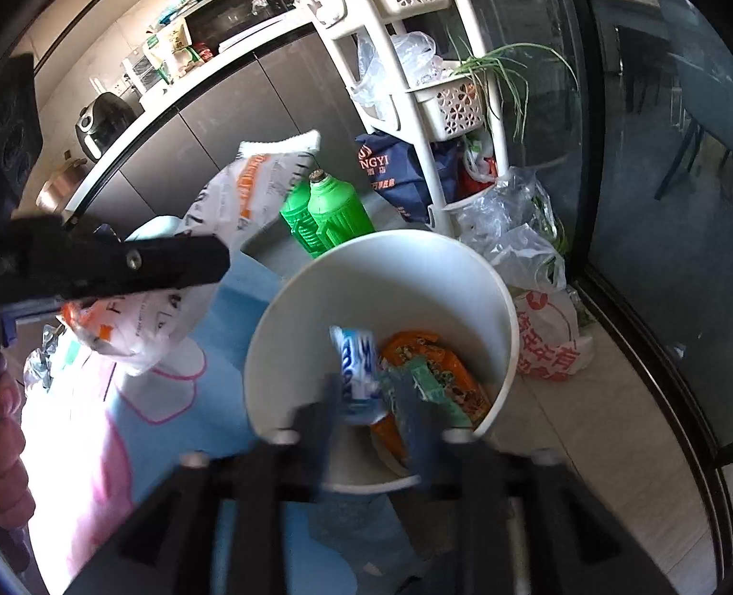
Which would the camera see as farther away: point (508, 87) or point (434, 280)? point (508, 87)
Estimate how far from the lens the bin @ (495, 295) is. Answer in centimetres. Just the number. 17.9
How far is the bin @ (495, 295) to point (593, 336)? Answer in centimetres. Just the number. 56.4
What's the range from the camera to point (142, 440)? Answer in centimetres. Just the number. 10.5
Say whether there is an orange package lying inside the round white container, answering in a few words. Yes, there is.
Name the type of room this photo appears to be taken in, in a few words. a home kitchen
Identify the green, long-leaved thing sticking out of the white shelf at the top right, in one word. plant
